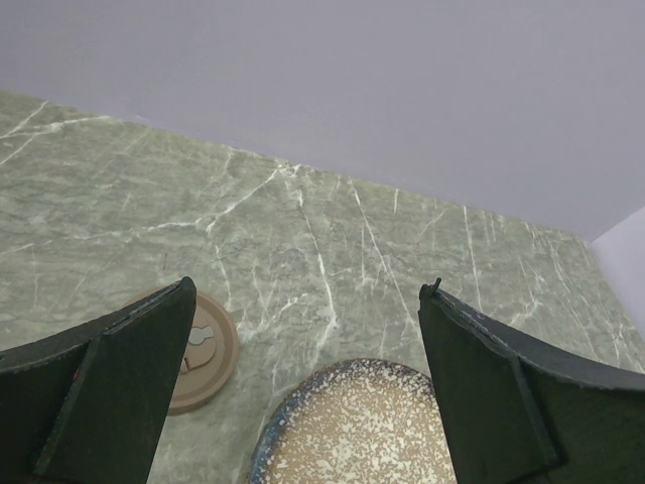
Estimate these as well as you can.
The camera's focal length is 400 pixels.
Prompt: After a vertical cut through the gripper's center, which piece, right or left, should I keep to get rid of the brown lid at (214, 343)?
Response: right

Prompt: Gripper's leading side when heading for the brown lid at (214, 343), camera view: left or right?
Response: left

